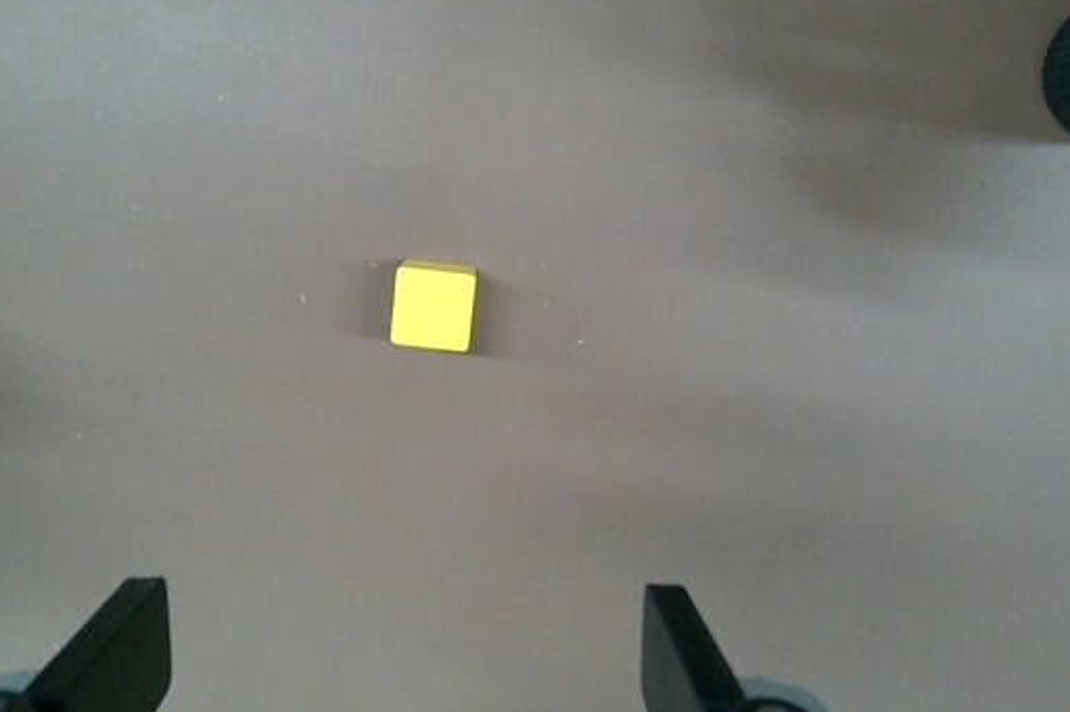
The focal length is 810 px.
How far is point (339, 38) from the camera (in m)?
0.530
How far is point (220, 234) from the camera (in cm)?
55.4
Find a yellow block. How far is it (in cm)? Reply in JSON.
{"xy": [435, 291], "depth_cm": 50.9}
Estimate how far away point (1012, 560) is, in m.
0.584
